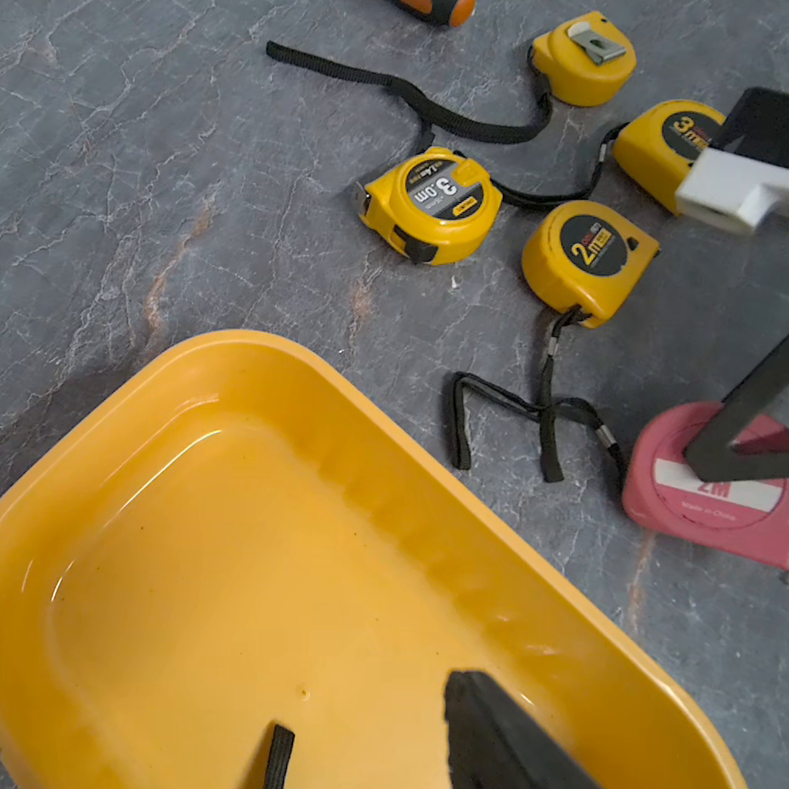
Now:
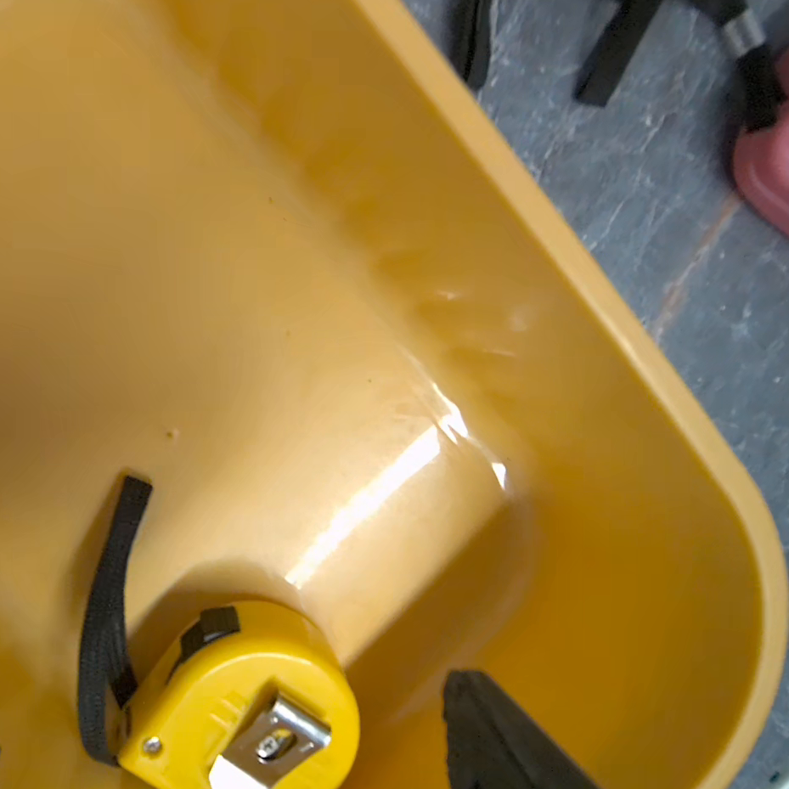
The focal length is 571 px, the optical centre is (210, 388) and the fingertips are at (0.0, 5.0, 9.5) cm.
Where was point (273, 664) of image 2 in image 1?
out of view
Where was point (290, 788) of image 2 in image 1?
out of view
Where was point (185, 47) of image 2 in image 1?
[301, 454]
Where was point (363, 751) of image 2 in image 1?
out of view
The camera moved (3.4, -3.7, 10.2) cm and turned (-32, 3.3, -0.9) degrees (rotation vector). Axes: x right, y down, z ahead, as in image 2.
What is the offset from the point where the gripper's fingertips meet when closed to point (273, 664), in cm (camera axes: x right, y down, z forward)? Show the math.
In image 1: out of view, so can't triangulate
Depth ~ 15.0 cm
Right of the camera ~ 1.7 cm
Down from the camera ~ 6.8 cm
From the fingertips = (right, down, depth) - fingertips = (1.7, 6.8, 15.0) - (0.0, 5.0, 9.5) = (1.7, 1.8, 5.5) cm
Would closing now pinch that exact spot? no
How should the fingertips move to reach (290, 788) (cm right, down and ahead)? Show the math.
In image 1: out of view, so can't triangulate
Depth ~ 15.5 cm
Right of the camera ~ 2.2 cm
Down from the camera ~ 10.2 cm
From the fingertips = (right, down, depth) - fingertips = (2.2, 10.2, 15.5) - (0.0, 5.0, 9.5) = (2.2, 5.2, 6.0) cm
Would closing now pinch that exact spot? no
